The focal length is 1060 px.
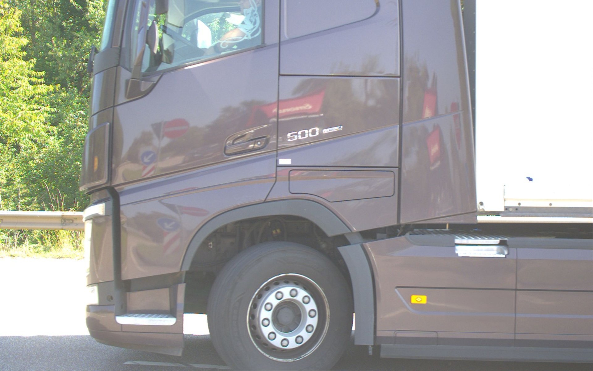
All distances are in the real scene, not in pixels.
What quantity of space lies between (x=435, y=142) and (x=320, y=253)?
1070 millimetres

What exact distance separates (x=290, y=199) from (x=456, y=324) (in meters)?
1.38

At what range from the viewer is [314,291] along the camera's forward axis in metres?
7.18

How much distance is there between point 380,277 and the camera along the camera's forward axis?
706 centimetres

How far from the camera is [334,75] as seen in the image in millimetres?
7114

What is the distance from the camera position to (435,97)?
706 cm

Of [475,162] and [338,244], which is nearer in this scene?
[475,162]

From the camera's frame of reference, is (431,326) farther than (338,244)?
No

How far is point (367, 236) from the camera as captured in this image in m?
7.11

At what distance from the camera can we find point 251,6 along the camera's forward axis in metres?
9.24

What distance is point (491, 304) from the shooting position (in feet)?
23.8

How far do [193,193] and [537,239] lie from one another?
8.98 ft

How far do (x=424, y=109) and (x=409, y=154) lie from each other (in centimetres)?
32

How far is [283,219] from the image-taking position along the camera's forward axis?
7.01 metres

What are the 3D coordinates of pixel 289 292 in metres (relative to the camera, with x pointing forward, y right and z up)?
(7.03, -0.03, -0.73)

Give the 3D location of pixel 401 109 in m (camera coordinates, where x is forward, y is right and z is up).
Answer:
(7.10, 0.72, 0.48)

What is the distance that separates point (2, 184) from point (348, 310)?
54.4ft

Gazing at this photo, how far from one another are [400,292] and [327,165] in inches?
39.4

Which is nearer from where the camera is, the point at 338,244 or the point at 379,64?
the point at 379,64

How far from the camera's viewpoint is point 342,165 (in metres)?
7.08

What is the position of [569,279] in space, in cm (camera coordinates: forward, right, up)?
(702, 182, -64)
